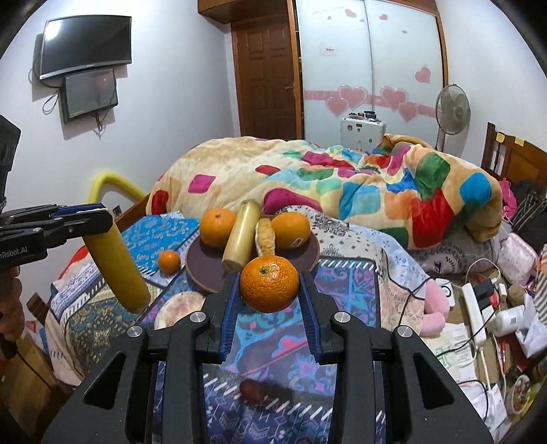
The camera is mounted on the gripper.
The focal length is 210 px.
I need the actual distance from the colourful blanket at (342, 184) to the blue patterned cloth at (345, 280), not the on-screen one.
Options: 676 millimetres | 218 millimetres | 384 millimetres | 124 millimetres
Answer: 384 millimetres
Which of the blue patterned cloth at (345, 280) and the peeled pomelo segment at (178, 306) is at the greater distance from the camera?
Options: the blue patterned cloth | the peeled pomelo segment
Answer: the blue patterned cloth
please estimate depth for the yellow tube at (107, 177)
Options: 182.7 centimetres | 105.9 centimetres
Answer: 105.9 centimetres
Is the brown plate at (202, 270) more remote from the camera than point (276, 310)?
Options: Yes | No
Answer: Yes
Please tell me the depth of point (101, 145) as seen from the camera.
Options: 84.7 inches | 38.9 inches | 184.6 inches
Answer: 38.9 inches
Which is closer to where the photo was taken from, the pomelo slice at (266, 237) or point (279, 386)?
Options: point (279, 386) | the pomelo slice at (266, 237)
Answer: point (279, 386)
